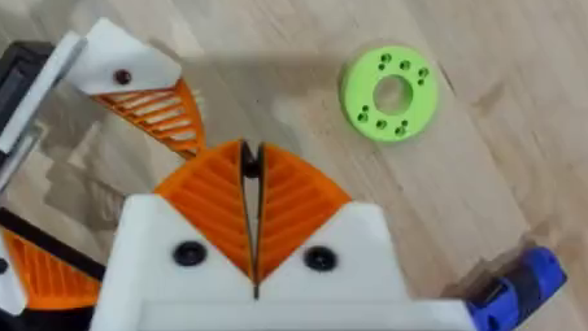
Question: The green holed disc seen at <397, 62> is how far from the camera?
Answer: About 428mm.

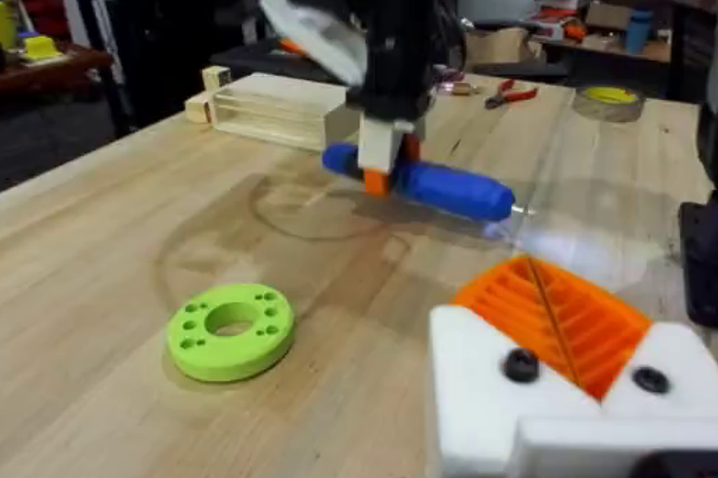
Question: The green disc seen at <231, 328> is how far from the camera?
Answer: About 390mm.

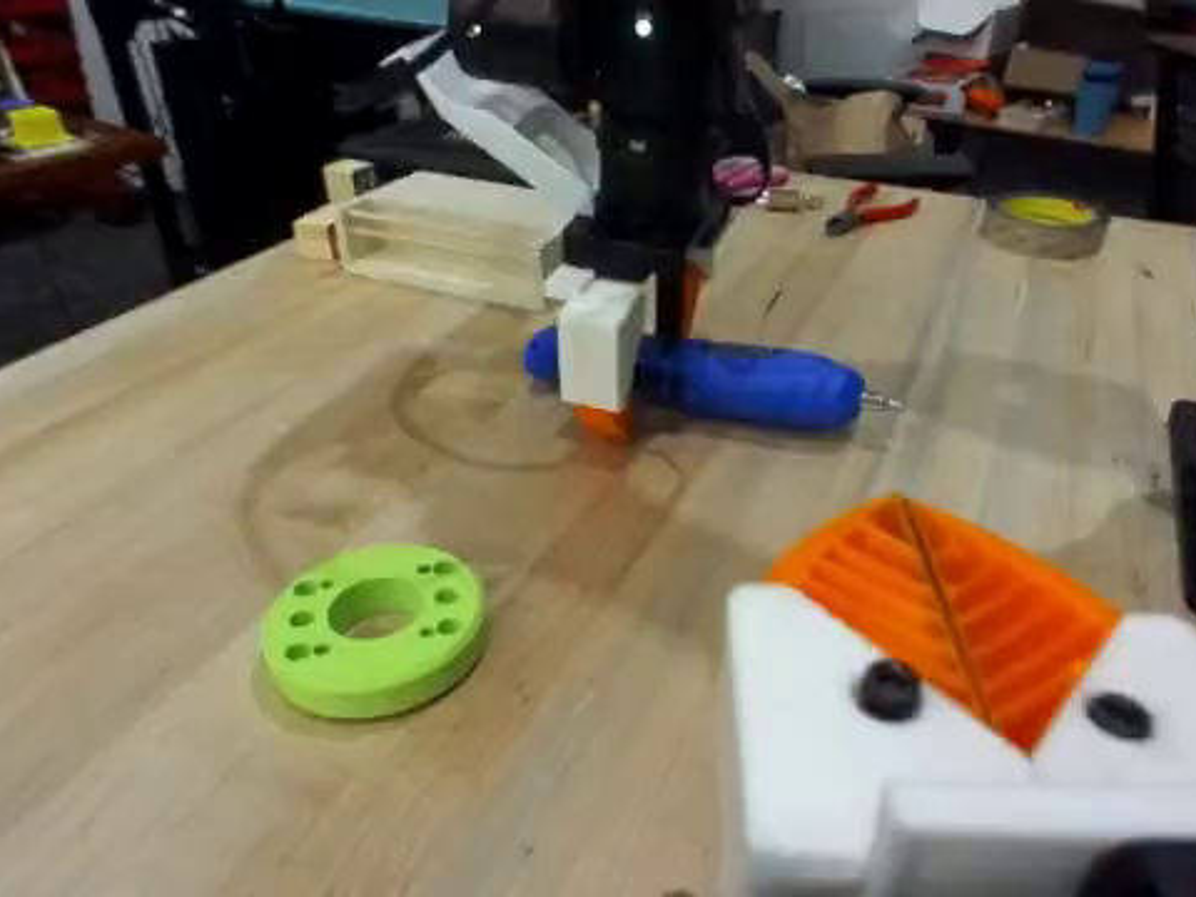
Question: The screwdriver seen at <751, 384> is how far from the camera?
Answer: About 516mm.

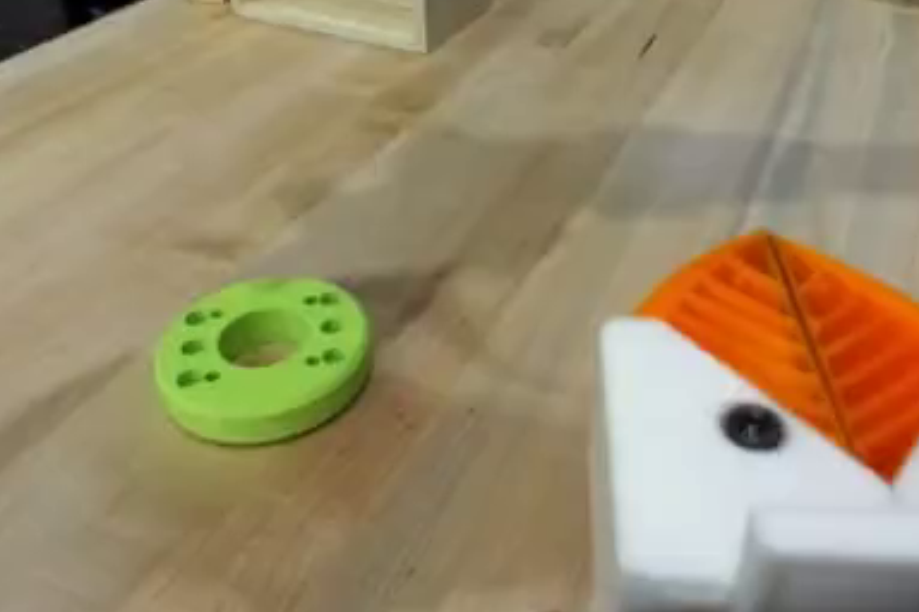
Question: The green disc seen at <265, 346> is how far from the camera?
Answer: About 394mm.

